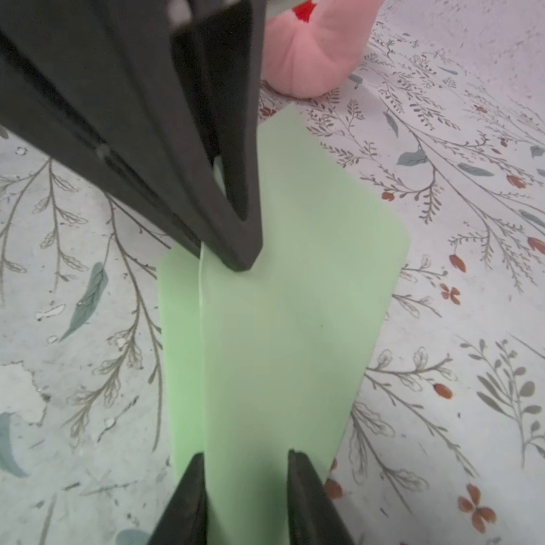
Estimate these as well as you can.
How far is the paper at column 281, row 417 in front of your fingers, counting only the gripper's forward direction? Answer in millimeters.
Approximately 21 millimeters.
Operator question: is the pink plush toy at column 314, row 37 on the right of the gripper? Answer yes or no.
yes
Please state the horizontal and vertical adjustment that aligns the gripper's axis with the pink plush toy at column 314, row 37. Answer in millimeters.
Go 47 millimeters to the right and 129 millimeters up.
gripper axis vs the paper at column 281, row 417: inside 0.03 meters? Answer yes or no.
yes
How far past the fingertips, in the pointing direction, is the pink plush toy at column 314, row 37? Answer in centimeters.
21 centimeters from the fingertips.
